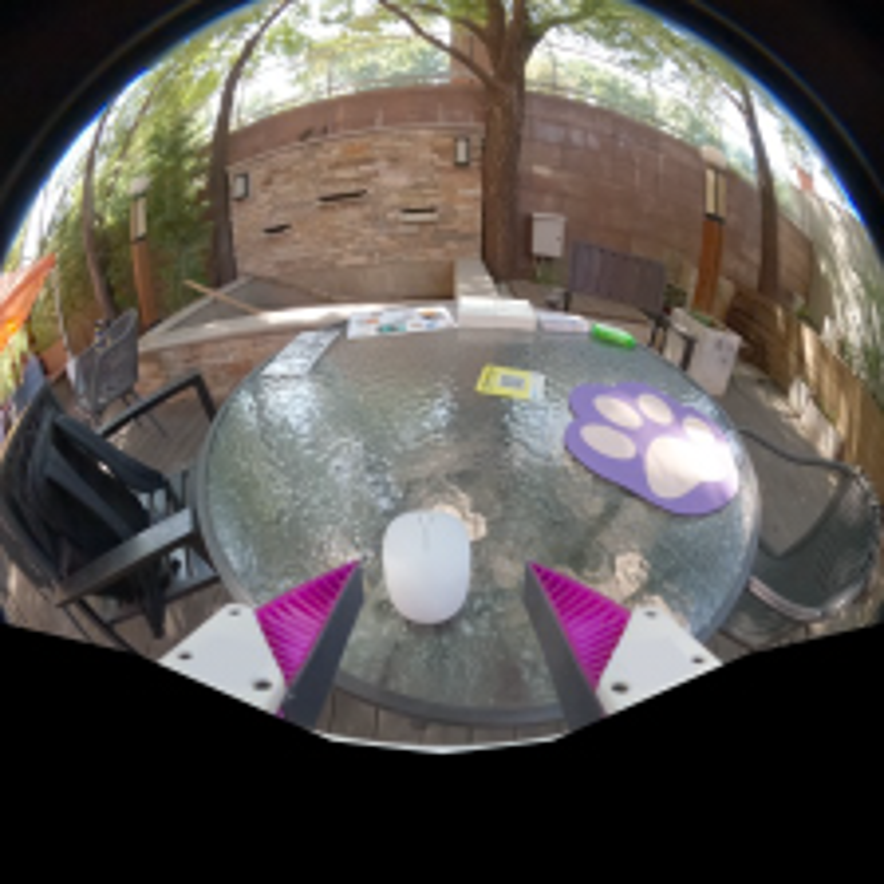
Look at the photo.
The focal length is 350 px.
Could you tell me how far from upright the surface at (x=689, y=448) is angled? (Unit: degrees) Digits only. 89
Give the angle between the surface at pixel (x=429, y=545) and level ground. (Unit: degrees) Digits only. 3
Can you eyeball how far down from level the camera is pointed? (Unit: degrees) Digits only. 39
